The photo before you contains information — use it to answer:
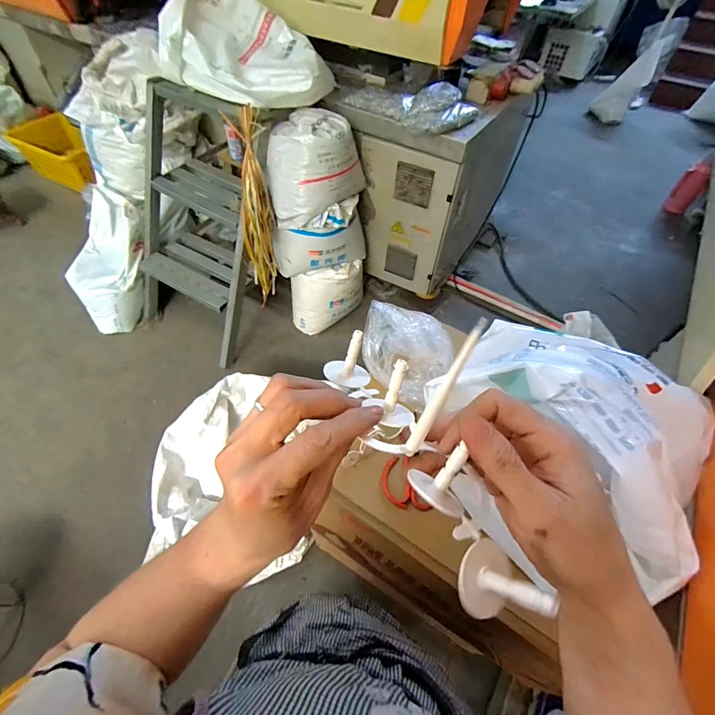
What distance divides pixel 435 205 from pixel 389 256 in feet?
1.068

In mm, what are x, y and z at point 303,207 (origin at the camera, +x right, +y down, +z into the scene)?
(-183, -510, 1250)

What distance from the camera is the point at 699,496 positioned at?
58.4 centimetres

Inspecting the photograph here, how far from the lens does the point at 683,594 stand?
0.516 meters

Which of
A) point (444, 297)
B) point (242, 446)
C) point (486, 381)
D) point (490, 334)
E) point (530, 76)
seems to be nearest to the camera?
point (242, 446)

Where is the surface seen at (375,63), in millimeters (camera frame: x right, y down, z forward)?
(64, -1069, 1332)

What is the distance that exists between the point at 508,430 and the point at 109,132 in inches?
70.23

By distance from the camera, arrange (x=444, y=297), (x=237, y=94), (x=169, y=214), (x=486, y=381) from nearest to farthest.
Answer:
(x=486, y=381) → (x=237, y=94) → (x=169, y=214) → (x=444, y=297)

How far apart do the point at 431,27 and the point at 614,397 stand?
3.839 ft

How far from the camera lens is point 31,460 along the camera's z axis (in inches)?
49.85

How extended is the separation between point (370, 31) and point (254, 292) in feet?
3.412

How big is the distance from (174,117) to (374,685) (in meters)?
1.793

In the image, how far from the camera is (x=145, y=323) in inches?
64.41

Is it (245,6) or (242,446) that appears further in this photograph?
(245,6)

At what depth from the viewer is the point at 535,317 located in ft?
5.975

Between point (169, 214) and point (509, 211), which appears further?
point (509, 211)

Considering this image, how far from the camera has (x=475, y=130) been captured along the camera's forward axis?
115.7 cm

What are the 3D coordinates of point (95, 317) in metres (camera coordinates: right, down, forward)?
(-1.081, -0.168, 1.506)

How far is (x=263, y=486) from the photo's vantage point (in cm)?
18.7

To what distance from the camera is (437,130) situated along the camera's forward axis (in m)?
1.156

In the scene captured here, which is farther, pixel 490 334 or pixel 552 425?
pixel 490 334

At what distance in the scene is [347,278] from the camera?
150.1 centimetres

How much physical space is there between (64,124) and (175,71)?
144.1cm
